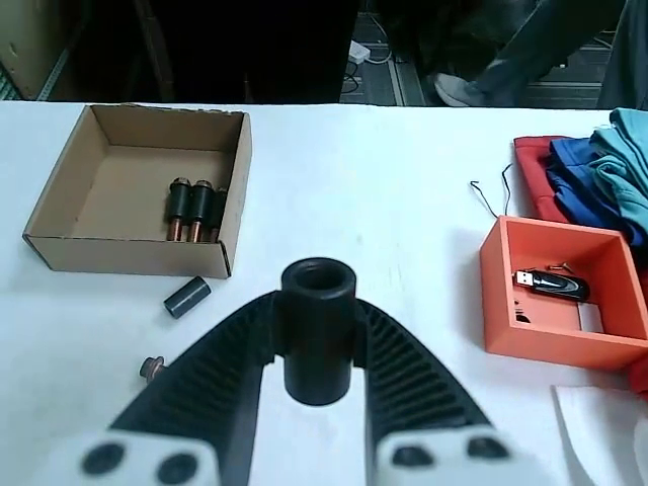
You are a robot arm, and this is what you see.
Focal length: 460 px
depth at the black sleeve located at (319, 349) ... 0.125 m
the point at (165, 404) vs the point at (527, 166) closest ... the point at (165, 404)
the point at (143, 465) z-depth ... 0.072 m
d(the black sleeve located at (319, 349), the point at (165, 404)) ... 0.047 m
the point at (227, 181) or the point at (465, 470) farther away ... the point at (227, 181)
